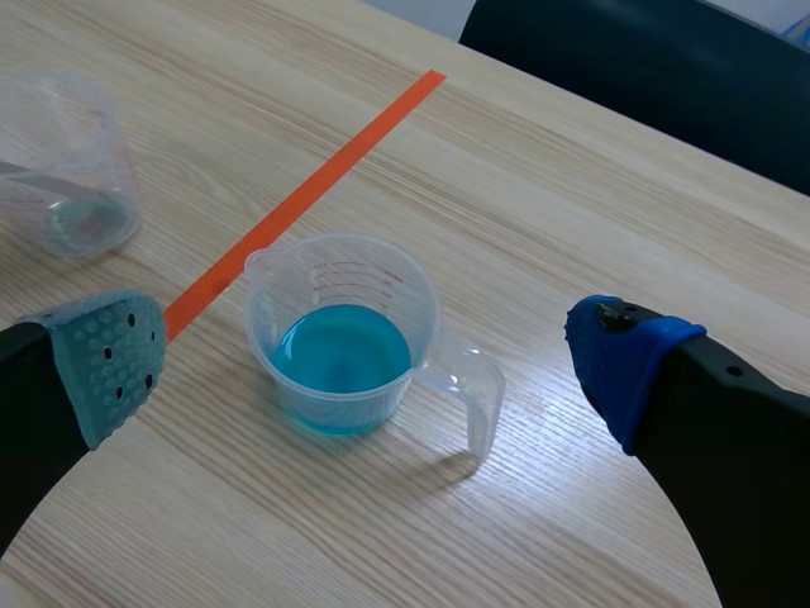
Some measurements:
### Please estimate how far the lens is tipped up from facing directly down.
33°

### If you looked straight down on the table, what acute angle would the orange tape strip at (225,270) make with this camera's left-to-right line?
58°

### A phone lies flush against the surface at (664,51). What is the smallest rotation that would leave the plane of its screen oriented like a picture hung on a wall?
36°

